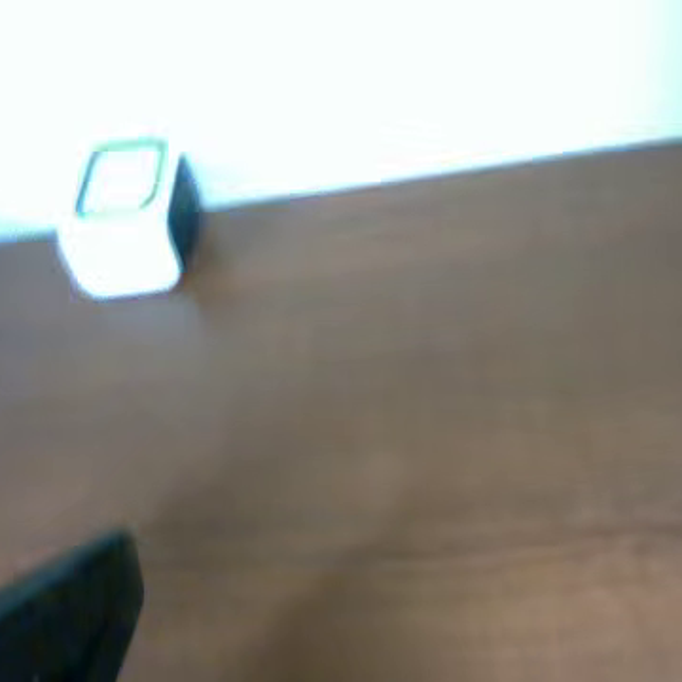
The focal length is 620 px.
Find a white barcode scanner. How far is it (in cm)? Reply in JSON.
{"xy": [127, 235], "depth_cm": 49.2}
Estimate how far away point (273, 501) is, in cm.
34.6
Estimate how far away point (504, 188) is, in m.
0.579
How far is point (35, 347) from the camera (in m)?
0.489
